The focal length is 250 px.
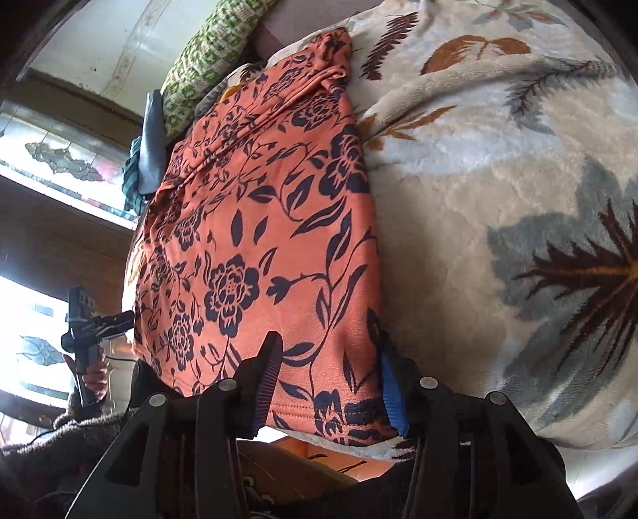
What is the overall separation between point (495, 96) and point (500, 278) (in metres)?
0.148

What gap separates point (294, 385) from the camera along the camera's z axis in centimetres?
13.4

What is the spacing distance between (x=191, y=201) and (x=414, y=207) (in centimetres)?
32.6

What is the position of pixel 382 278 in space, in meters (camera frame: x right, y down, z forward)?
(0.033, 0.003, 0.136)

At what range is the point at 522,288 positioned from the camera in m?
0.088

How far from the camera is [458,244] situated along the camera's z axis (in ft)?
0.375

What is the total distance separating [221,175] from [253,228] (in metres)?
0.156

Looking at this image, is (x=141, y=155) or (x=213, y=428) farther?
(x=141, y=155)

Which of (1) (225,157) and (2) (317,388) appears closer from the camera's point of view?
(2) (317,388)

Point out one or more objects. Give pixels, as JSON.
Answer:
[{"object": "green patterned pillow", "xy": [203, 55]}]

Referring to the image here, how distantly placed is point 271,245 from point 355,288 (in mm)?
87

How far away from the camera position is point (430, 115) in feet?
0.480

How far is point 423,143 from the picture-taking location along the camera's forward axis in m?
0.143

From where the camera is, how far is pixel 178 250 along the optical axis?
0.279 metres

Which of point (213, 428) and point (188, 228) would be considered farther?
point (188, 228)

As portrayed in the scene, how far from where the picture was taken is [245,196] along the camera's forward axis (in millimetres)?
218

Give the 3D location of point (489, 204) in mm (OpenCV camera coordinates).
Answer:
(90, -37, 107)

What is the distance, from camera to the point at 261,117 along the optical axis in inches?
10.35
